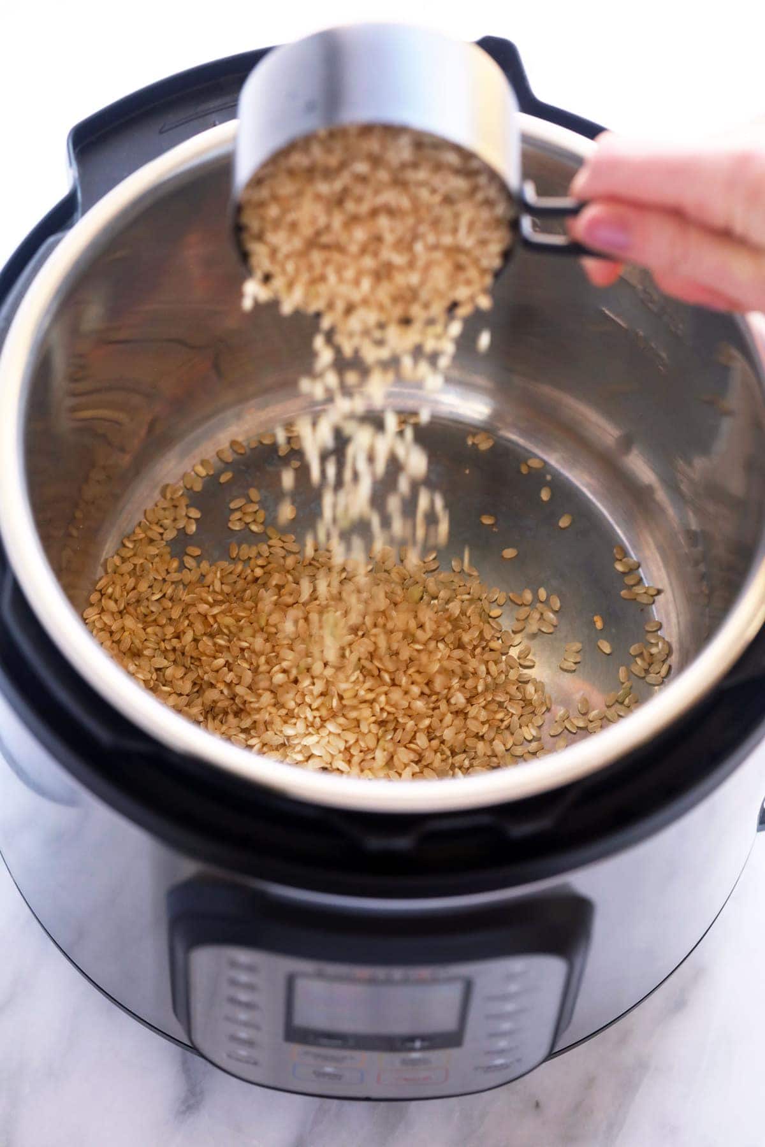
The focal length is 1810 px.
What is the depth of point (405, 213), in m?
0.62
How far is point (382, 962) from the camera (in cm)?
53.3
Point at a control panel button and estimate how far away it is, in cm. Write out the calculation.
Location: (413, 1076)
Endpoints: (377, 1078), (447, 1075)
Span in the image = √((447 - 377)² + (1078 - 1075)²) = 70 px
Physical span ≈ 2.3 cm
Distance = focal length · physical span / span in the image = 1810 · 2.3 / 70 = 59.5 cm
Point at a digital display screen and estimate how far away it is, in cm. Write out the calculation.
Location: (377, 1009)
Endpoints: (291, 1009), (462, 1012)
Span in the image = √((462 - 291)² + (1012 - 1009)²) = 171 px
Physical span ≈ 5.3 cm
Distance = focal length · physical span / span in the image = 1810 · 5.3 / 171 = 56.1 cm
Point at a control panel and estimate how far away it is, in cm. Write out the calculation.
Location: (374, 986)
Endpoints: (171, 980), (574, 993)
Span in the image = √((574 - 171)² + (993 - 980)²) = 403 px
Physical span ≈ 12.2 cm
Distance = focal length · physical span / span in the image = 1810 · 12.2 / 403 = 54.8 cm
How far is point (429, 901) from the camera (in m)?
0.53
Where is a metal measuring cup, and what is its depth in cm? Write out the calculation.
Location: (394, 100)
Endpoints: (254, 69), (581, 203)
Span in the image = √((581 - 254)² + (203 - 69)²) = 353 px
Physical span ≈ 11.4 cm
Distance = focal length · physical span / span in the image = 1810 · 11.4 / 353 = 58.5 cm
